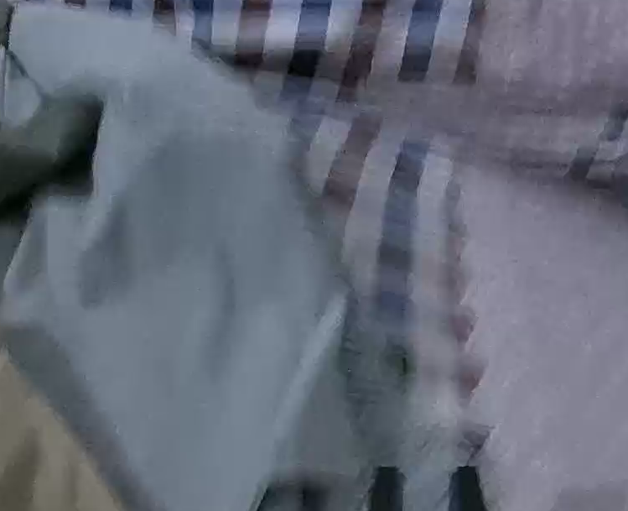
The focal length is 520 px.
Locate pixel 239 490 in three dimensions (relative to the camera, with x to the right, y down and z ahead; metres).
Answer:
(-0.031, 0.087, 0.181)

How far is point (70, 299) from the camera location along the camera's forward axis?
230 millimetres

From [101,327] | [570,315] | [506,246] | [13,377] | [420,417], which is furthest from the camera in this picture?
[506,246]

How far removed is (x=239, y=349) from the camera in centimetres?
21.8

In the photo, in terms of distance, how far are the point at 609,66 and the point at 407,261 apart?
0.275m

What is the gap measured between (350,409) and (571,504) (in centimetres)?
14.8

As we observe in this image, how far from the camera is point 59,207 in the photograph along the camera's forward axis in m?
0.255

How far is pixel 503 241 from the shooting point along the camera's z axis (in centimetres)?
45.0

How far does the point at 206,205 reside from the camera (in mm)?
238

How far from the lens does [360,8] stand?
0.409 metres

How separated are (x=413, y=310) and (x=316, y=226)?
0.127 m

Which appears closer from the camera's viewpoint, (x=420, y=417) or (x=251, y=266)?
(x=251, y=266)

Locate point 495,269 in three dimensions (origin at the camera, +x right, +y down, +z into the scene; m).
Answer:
(0.149, 0.010, 0.409)

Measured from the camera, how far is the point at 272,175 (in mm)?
253

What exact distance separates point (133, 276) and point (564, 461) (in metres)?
0.260

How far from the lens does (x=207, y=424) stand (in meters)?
0.200

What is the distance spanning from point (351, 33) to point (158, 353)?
31.3 centimetres

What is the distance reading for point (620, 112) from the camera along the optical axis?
416 millimetres

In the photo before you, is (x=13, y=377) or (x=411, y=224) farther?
(x=411, y=224)

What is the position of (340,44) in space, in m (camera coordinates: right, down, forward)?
(0.015, -0.179, 0.413)

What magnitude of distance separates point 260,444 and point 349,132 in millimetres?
326

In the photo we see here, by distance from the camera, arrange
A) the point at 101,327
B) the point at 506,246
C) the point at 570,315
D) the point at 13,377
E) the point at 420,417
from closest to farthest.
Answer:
the point at 13,377 → the point at 101,327 → the point at 420,417 → the point at 570,315 → the point at 506,246

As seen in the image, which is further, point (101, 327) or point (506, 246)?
point (506, 246)
